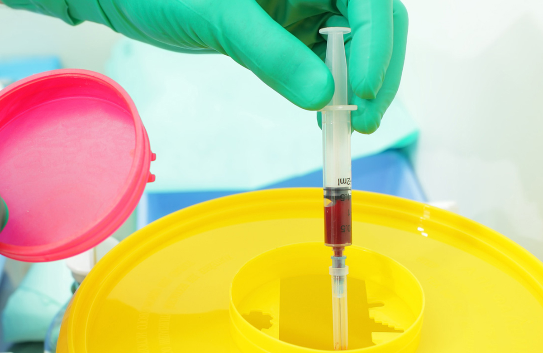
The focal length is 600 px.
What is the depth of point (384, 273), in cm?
23.5
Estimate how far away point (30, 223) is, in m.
0.25
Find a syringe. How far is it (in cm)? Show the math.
Pixel: (338, 179)
Edges: (336, 27), (338, 349)
Apparent span = sqrt((338 - 336)^2 + (349 - 27)^2) = 322 px
Real span ≈ 12.5 cm
Depth = focal length * real span / apparent span = 600 * 12.5 / 322 = 23.3 cm
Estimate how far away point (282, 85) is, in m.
0.23
